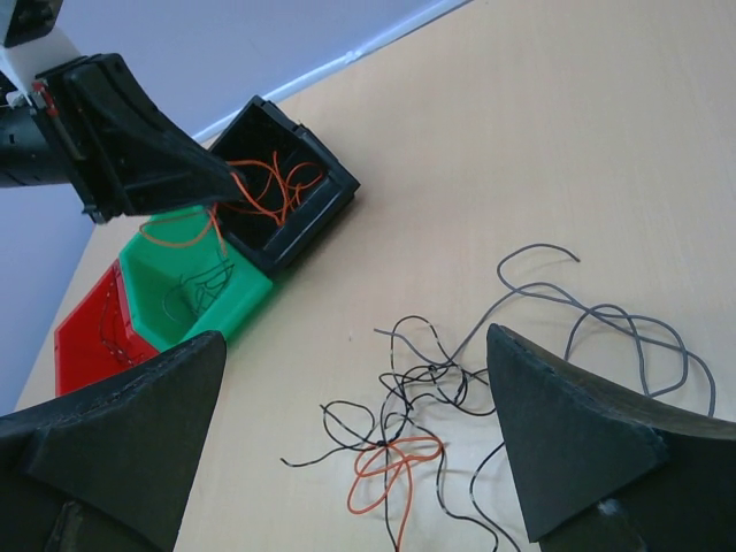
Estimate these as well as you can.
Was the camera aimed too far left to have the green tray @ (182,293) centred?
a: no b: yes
a
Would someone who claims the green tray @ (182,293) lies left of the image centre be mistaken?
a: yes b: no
b
